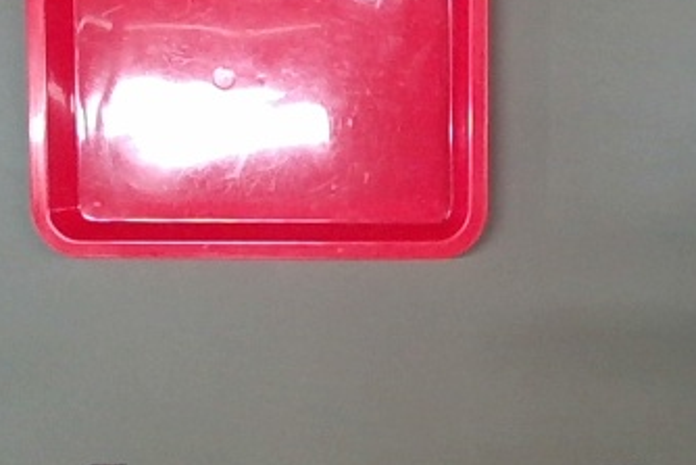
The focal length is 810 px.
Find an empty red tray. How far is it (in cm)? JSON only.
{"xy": [259, 71], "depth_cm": 60.6}
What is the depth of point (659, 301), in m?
0.614
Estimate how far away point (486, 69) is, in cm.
57.9
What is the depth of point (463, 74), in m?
0.586
